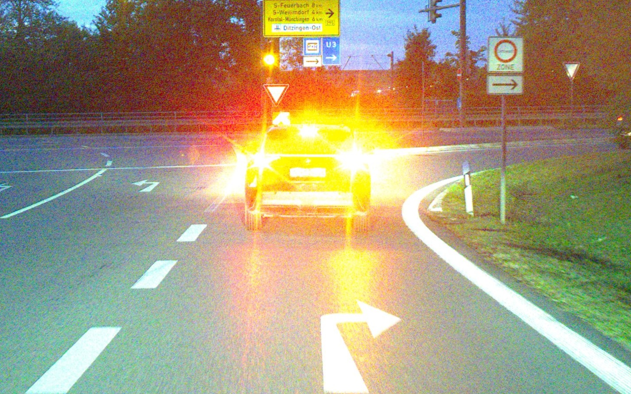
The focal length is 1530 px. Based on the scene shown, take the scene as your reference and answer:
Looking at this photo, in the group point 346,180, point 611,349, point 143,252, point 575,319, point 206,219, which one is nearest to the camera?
point 611,349

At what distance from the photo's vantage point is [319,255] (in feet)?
62.7

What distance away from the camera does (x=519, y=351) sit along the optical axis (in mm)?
11314

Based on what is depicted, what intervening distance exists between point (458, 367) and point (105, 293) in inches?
215

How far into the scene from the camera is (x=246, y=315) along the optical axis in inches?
517

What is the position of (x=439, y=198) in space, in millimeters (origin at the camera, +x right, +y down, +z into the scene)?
(2569, 26, 31858)

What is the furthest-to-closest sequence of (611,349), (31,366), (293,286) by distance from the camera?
(293,286) > (611,349) > (31,366)

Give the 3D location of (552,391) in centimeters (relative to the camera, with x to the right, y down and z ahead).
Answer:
(147, 120, 960)

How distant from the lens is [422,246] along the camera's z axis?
21095 millimetres

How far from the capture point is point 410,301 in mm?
14401

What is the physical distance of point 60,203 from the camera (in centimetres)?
3082

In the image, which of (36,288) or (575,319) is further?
(36,288)

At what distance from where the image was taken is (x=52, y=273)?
56.4ft

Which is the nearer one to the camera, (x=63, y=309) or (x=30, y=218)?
(x=63, y=309)

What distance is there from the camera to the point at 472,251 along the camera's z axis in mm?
20379

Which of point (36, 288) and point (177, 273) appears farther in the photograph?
point (177, 273)

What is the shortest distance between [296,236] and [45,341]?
423 inches

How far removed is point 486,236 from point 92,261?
711 centimetres

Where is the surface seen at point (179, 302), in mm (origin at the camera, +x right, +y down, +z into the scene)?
(-1247, 967, 14094)

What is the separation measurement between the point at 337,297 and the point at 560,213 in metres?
15.6

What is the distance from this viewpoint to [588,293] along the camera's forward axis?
50.8 feet

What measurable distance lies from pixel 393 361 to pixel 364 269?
705cm

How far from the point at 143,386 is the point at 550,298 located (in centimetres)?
648
